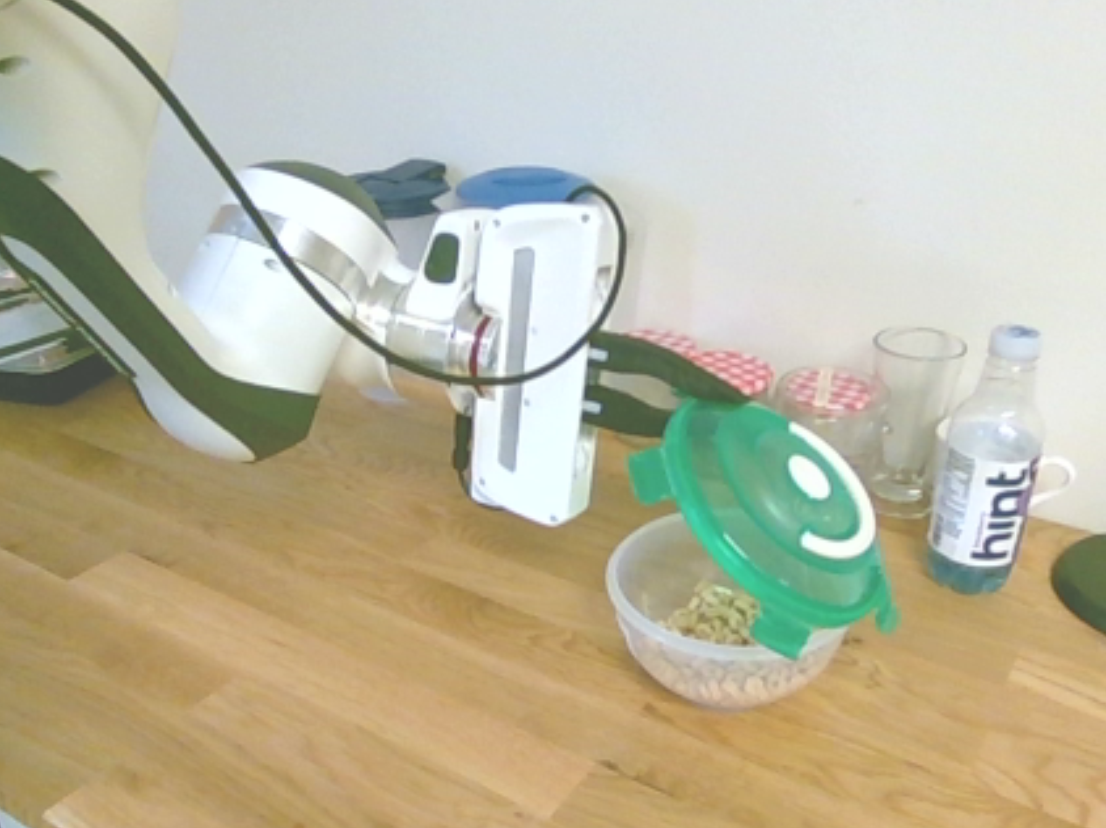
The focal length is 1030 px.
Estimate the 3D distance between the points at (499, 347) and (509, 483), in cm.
8.9
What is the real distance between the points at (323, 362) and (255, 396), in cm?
5.2
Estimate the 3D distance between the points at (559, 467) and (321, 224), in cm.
20.1
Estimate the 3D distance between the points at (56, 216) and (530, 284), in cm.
26.7
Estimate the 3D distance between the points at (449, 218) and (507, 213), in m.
0.037
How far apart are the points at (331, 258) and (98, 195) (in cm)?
17.1
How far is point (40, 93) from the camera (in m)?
0.393
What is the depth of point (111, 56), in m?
0.401
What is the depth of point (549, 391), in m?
0.637
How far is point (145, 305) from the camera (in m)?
0.482
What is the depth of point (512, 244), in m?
0.619
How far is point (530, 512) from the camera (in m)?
0.669
